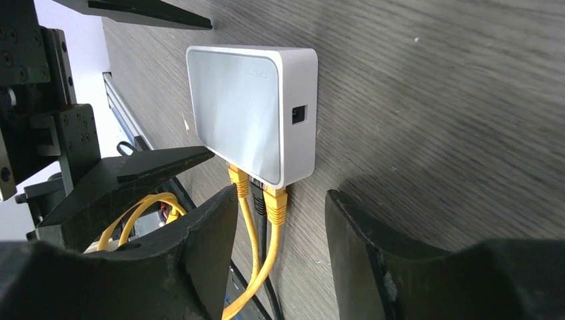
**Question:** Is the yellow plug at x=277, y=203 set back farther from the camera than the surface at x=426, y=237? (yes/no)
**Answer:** Yes.

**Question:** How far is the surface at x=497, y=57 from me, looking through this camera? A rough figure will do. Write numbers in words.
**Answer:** Eight centimetres.

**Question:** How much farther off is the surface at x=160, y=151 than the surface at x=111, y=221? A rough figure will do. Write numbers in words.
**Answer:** Five centimetres.

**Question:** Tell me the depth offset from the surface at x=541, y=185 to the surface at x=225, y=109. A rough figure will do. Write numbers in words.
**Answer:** Nine centimetres.

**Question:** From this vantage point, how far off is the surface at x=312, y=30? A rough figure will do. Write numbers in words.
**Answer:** Thirteen centimetres.

